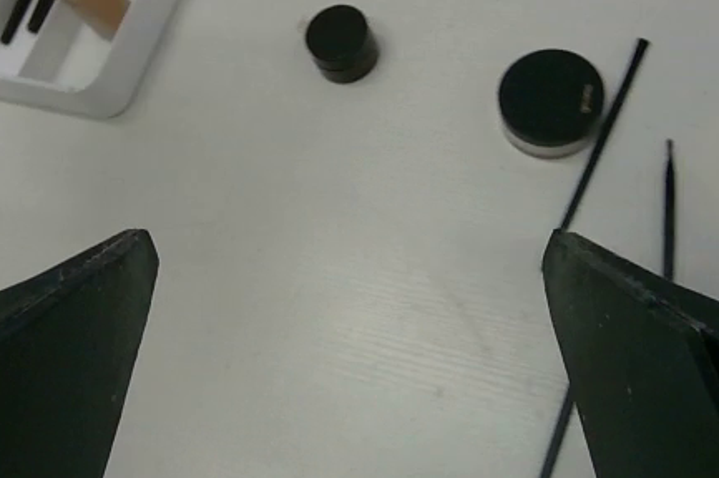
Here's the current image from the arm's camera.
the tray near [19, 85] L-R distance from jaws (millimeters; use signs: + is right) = -250
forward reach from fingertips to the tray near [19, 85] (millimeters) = 281
